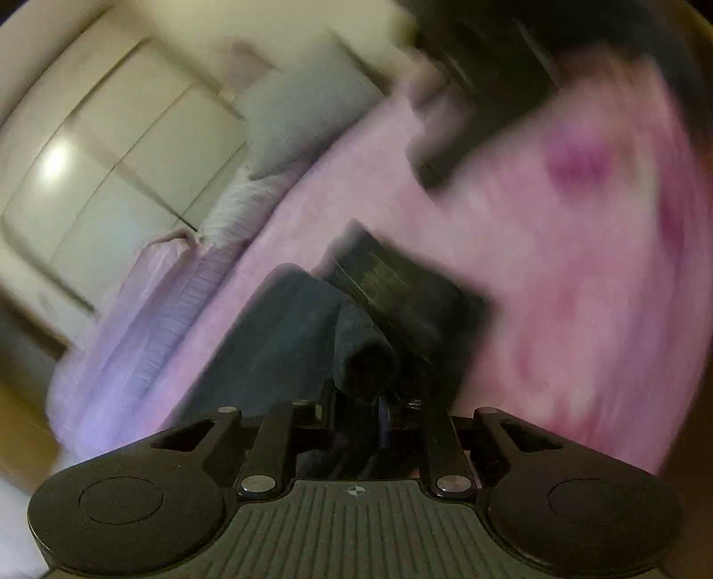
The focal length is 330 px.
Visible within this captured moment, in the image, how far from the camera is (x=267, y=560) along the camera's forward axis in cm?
3.8

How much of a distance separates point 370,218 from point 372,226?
0.071 ft

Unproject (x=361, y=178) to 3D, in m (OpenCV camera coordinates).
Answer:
(0.005, -0.206, 0.497)

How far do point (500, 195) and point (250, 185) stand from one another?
0.722 m

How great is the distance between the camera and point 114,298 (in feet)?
2.068

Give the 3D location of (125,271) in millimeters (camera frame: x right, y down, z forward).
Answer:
(-560, -92, 654)

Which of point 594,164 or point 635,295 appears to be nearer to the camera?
point 635,295

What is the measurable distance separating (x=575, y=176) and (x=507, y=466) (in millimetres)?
184

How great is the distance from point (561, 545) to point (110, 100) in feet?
8.877

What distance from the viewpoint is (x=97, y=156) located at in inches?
61.13

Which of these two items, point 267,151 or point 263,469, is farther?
point 267,151

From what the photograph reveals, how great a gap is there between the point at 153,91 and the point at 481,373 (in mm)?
2599

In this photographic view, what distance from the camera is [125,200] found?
1746mm

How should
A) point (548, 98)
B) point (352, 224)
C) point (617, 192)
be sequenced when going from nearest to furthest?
point (617, 192), point (548, 98), point (352, 224)

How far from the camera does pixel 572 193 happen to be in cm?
15.8

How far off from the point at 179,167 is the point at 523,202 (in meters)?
2.314

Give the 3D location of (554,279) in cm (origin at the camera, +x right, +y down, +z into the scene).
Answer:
(9.5, -1.4, 14.2)

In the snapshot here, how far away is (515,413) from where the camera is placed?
120mm

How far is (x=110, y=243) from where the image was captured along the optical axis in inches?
69.37

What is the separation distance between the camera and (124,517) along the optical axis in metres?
0.039

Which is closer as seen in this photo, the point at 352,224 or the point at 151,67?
the point at 352,224

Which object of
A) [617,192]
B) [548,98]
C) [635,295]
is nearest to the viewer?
[635,295]

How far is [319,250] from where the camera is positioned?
43.7 cm
